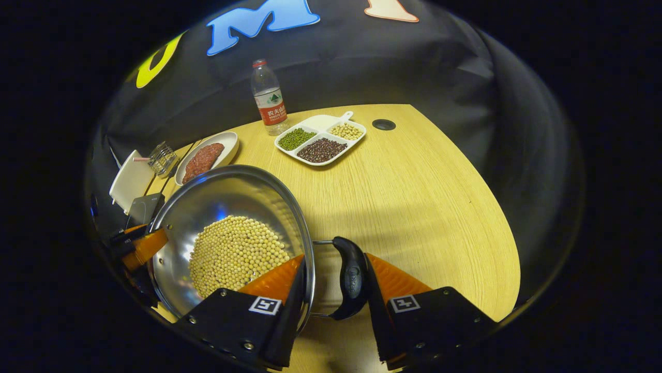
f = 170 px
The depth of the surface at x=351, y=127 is 32.9 centimeters.
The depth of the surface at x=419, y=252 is 16.2 centimeters.
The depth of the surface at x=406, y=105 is 42.8 centimeters.
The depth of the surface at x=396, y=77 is 35.5 centimeters.
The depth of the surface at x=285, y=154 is 32.0 centimeters.
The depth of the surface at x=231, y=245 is 18.6 centimeters.
